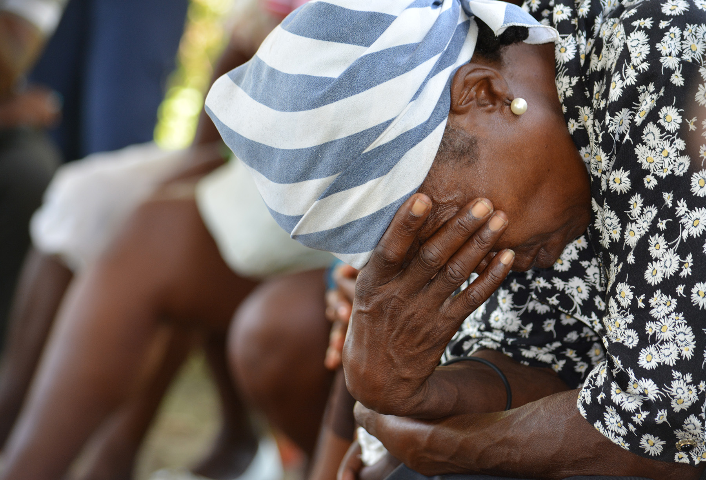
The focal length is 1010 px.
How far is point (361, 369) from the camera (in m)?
0.82
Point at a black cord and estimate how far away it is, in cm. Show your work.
Position in the image: (491, 366)
Endpoints: (457, 357), (512, 391)
Apparent span = √((512 - 457)² + (391 - 357)²) = 65 px
Actual span ≈ 5.5 cm
Distance = focal length · actual span / apparent span = 1010 · 5.5 / 65 = 85.5 cm
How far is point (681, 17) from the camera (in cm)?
74.3
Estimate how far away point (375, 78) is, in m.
0.74
